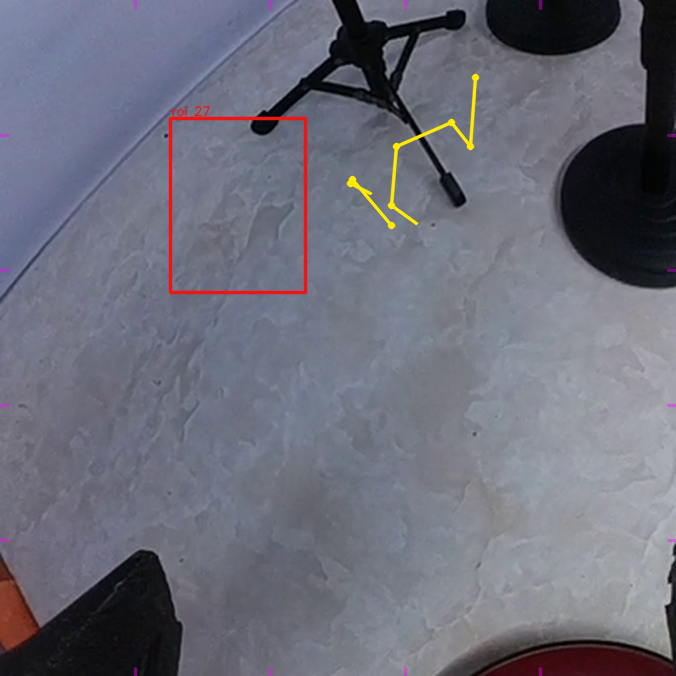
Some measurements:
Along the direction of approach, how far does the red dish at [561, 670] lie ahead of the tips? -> about 6.7 cm
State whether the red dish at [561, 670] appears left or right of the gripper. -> right
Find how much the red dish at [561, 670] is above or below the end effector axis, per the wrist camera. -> down 17.0 cm
